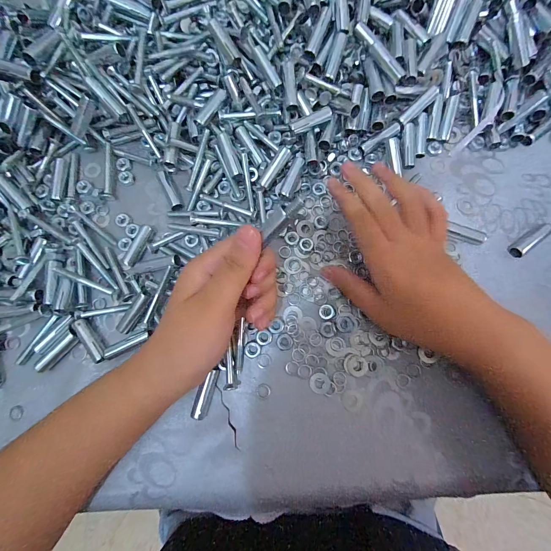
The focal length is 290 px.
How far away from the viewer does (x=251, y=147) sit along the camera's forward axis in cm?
26.2

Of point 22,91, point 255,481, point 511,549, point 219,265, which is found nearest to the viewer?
point 219,265

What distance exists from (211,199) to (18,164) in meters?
0.18

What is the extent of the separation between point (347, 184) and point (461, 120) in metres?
0.16

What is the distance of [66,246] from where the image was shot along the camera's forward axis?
10.33 inches

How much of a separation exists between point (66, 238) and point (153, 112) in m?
0.14

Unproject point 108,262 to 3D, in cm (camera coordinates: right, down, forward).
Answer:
(-15.0, -1.2, 25.7)

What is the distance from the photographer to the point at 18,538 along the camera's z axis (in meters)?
0.18

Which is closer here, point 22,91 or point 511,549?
point 22,91

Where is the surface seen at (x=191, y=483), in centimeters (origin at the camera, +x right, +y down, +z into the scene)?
(-6.6, 16.5, 22.7)

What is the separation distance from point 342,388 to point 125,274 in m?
0.21

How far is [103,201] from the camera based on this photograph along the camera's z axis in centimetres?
27.3

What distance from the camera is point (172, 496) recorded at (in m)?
0.22

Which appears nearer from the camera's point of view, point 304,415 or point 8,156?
point 304,415

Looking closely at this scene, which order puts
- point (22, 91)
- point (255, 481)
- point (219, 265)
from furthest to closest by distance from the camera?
point (22, 91), point (255, 481), point (219, 265)

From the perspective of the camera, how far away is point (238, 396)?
23.4cm

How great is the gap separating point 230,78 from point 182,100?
0.05m

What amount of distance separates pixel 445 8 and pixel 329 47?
10.8cm

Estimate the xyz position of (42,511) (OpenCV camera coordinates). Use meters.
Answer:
(-0.151, 0.153, 0.186)

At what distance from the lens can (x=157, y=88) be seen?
26.4 centimetres

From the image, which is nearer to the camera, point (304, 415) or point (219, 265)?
point (219, 265)

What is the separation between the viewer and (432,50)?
0.26m

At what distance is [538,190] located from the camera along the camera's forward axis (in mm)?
267
